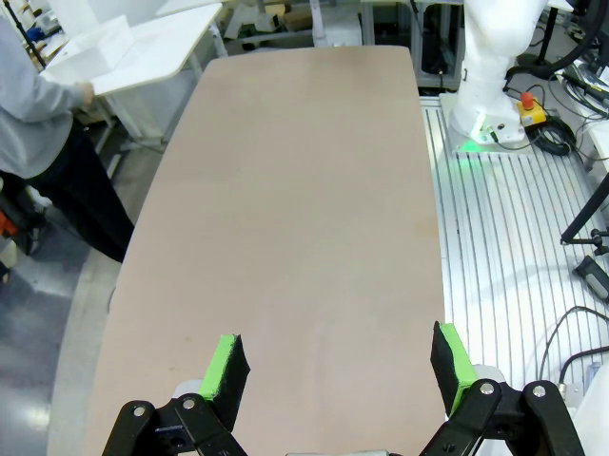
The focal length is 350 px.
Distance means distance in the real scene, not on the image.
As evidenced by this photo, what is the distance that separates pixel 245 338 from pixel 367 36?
1941 mm

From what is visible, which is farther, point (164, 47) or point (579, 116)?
point (164, 47)

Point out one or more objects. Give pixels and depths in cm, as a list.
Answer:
- basket [96,50]: 105.4 cm

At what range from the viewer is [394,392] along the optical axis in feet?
1.491

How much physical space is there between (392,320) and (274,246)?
24.0 cm

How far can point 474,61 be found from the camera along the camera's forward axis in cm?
67.3

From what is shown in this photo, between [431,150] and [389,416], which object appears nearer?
[389,416]

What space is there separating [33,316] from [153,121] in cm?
147.0

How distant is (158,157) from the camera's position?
2106 mm

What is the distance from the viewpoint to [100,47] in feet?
3.440

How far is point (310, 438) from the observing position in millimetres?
438

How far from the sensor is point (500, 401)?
0.273 ft

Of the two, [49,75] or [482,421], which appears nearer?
[482,421]

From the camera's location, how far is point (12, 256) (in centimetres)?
190.5

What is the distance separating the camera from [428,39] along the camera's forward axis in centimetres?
219.8

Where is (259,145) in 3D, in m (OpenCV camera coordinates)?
(-0.102, -0.197, 0.741)

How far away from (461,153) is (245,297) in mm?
661

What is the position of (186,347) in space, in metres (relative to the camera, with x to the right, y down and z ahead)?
(-0.198, 0.188, 0.534)
